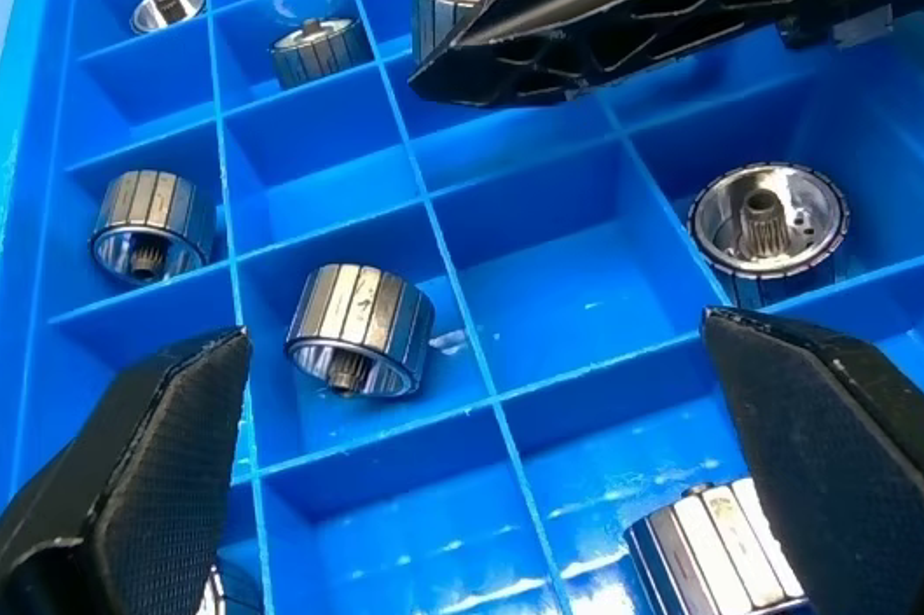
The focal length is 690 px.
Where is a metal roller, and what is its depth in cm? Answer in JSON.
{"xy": [360, 329], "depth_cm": 15.6}
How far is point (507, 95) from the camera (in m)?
0.144
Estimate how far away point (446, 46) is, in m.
0.138
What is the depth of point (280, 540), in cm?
13.7
